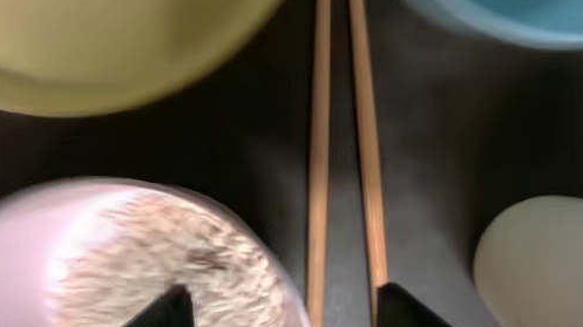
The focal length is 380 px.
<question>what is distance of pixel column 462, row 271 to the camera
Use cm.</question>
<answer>16.3 centimetres</answer>
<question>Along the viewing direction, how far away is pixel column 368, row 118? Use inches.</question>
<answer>5.9 inches</answer>
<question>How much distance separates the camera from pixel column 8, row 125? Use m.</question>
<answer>0.145 metres</answer>
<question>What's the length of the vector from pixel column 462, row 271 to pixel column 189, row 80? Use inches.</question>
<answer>5.4 inches</answer>
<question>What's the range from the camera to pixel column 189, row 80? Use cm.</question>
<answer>14.6 centimetres</answer>
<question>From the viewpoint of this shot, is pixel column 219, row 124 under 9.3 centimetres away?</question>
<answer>no</answer>
